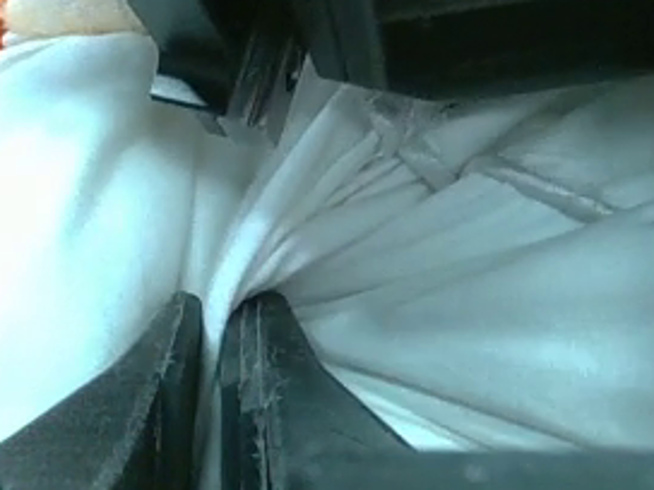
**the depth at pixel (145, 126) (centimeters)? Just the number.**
15.3

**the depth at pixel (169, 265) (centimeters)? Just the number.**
14.9

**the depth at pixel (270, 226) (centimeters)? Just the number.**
14.3

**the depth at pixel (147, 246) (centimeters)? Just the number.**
14.9

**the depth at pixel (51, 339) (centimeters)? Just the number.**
14.7

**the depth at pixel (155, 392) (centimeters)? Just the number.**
10.8

